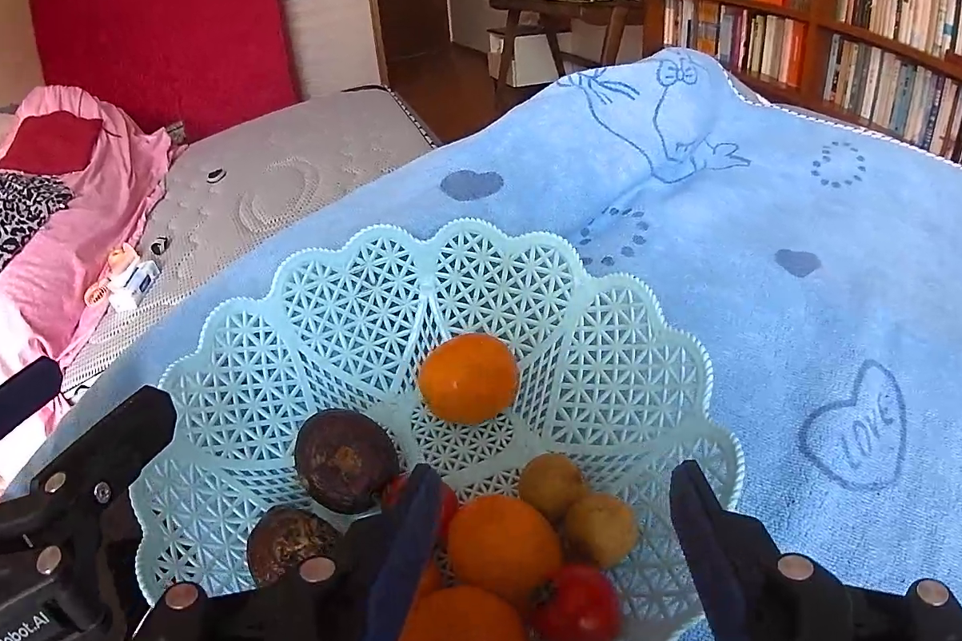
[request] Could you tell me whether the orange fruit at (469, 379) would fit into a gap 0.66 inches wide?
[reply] nope
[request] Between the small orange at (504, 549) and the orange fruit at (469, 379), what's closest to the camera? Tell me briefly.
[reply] The small orange, I think.
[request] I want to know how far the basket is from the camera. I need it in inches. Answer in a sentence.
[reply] I'd estimate 7.9 inches.
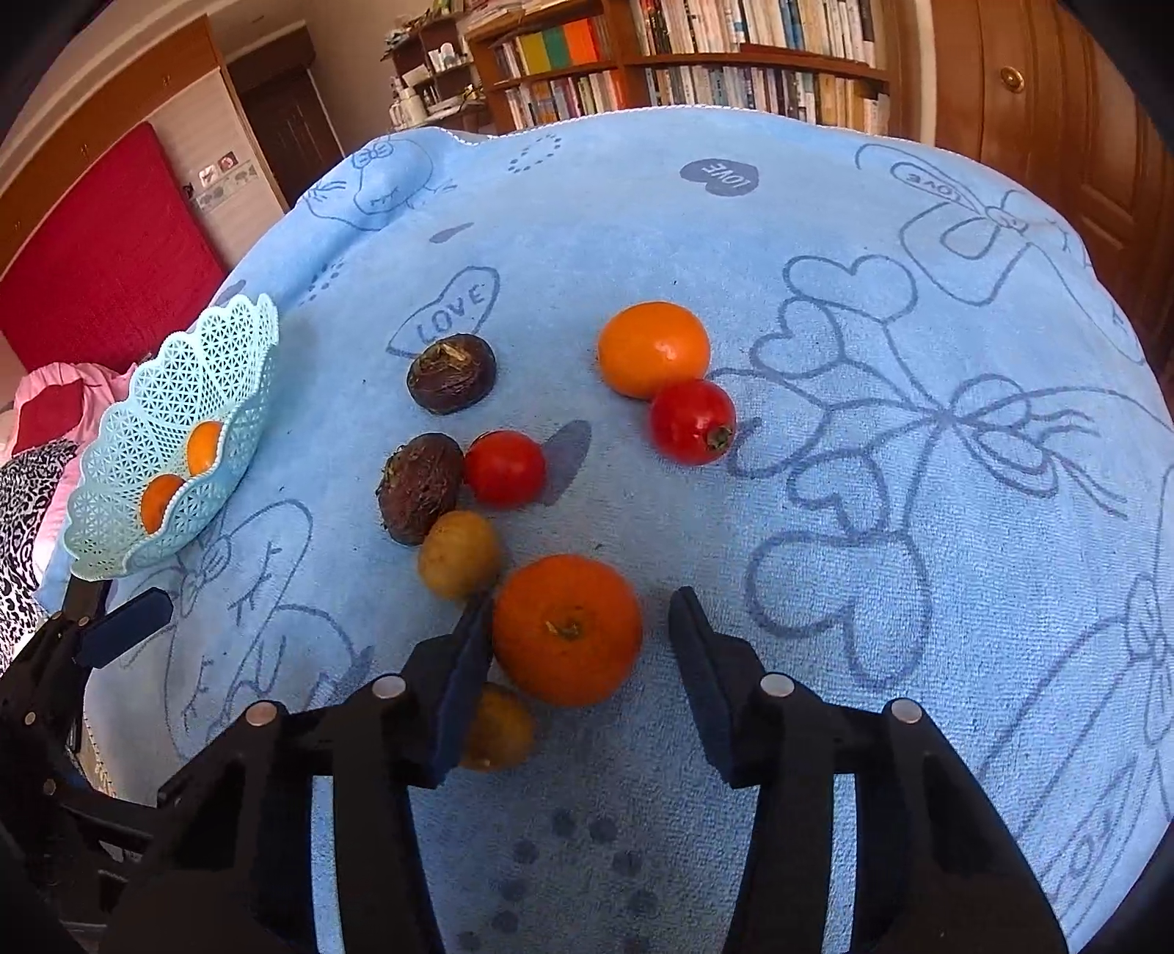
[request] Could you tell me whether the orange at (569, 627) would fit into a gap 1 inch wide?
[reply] nope
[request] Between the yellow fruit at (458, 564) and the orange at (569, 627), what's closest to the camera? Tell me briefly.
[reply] The orange, I think.
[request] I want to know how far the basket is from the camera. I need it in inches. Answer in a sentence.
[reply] I'd estimate 9.8 inches.
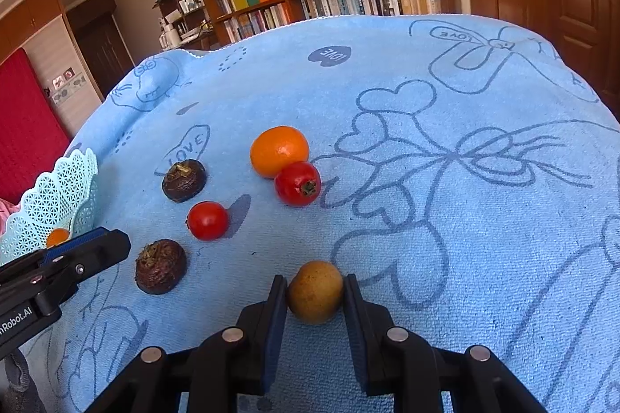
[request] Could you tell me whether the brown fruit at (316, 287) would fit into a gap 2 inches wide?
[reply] yep
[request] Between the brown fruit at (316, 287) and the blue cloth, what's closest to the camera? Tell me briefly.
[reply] The brown fruit, I think.
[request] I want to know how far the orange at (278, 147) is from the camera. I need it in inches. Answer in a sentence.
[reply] I'd estimate 7.0 inches.
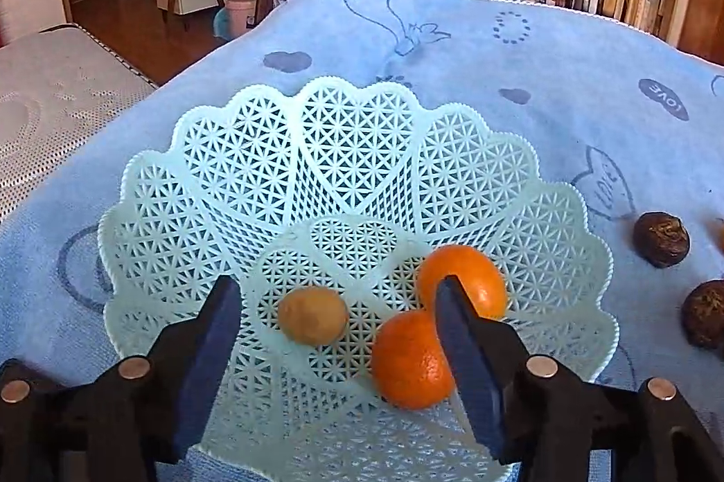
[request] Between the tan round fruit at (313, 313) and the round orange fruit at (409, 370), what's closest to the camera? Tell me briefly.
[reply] The round orange fruit, I think.
